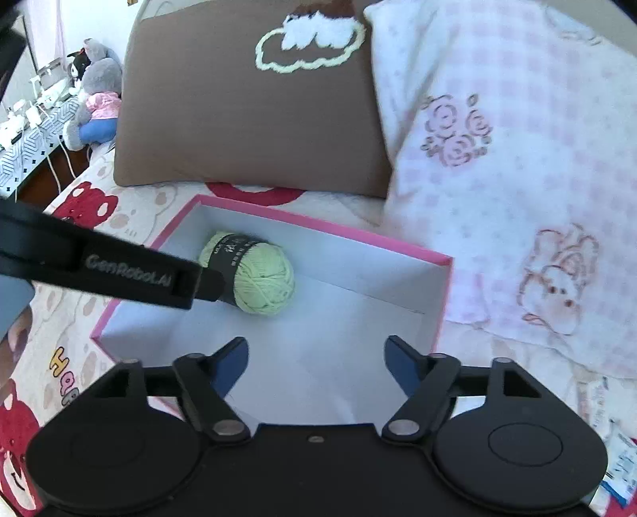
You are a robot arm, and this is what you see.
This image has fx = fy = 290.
### How much distance separates the camera from the spot at pixel (547, 326)? I need it in centimeters. Digits only.
24.4

### Which is nearest the camera out of the spot at pixel (223, 407) and the spot at pixel (309, 399)?
spot at pixel (223, 407)

### How far away does the spot at pixel (196, 333) sit from the point where this was shot? I need it in centimeters. Digits only.
32.1

